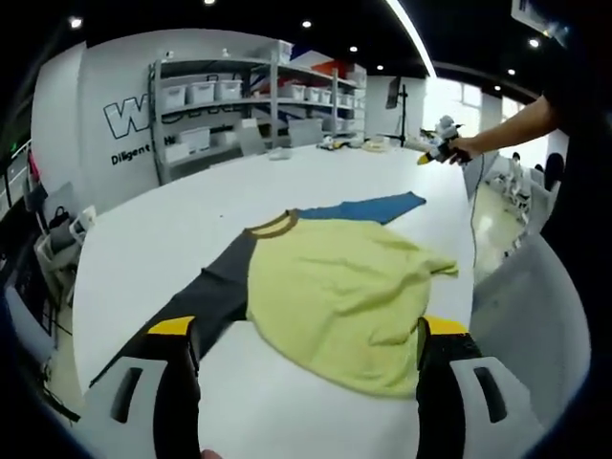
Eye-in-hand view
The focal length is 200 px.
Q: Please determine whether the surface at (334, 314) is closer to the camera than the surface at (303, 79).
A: yes
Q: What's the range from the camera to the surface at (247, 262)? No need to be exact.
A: approximately 348 mm
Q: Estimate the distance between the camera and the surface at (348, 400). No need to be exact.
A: approximately 158 mm
